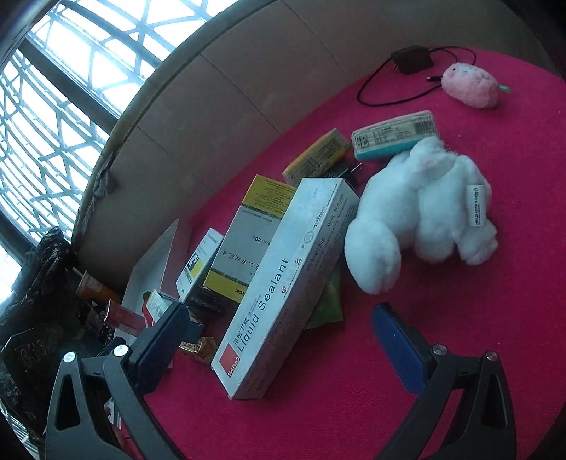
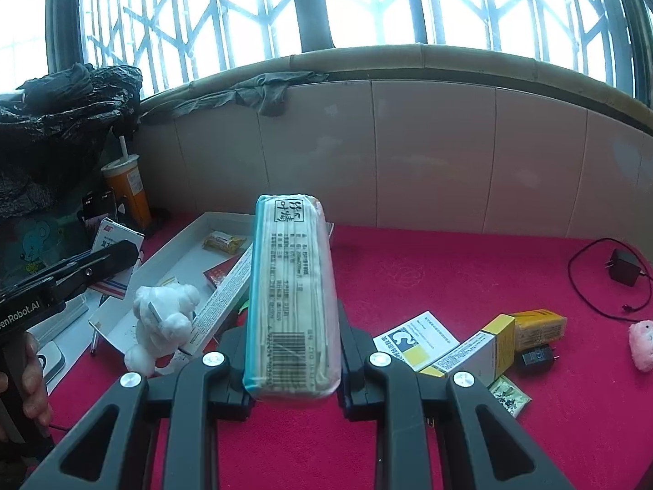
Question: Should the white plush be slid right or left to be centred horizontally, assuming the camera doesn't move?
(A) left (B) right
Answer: B

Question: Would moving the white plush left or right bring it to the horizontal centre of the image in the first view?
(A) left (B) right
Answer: A

